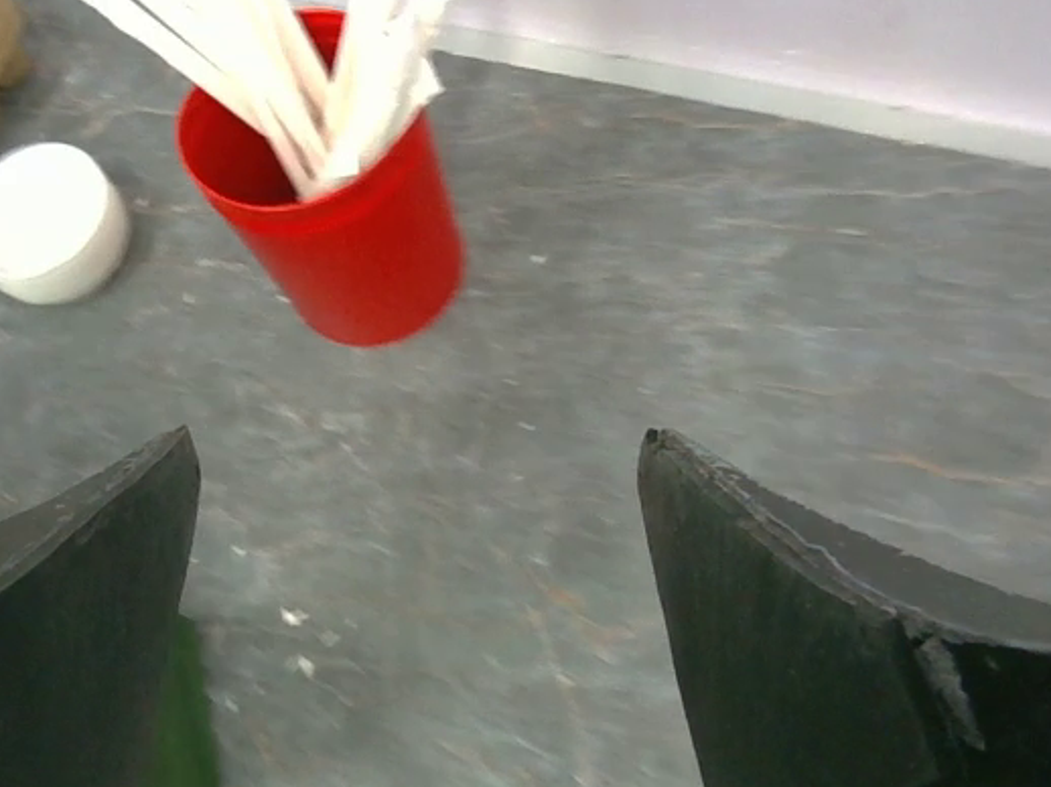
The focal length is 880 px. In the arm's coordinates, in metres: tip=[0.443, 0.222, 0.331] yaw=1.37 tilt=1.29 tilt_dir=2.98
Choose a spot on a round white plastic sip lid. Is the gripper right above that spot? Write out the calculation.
Round white plastic sip lid: pixel (33, 209)
Where the gripper would land: (502, 625)
Offset right in the picture ~ -0.266 m
Offset up in the picture ~ 0.233 m
Picture right, in the arm's axes = (cos(yaw), sin(yaw)) = (cos(1.37), sin(1.37)) = (0.199, 0.980)
Picture up, in the arm's axes = (-sin(yaw), cos(yaw)) = (-0.980, 0.199)
Move = offset right * picture right + offset up * picture up = -0.266 * (0.199, 0.980) + 0.233 * (-0.980, 0.199) = (-0.281, -0.214) m
Goal = tip + move = (0.443, 0.222) + (-0.281, -0.214) = (0.162, 0.008) m
Distance to move = sqrt((-0.281)**2 + (-0.214)**2) = 0.353 m
Lined up (within 0.02 m)? 0.353 >= 0.02, so no
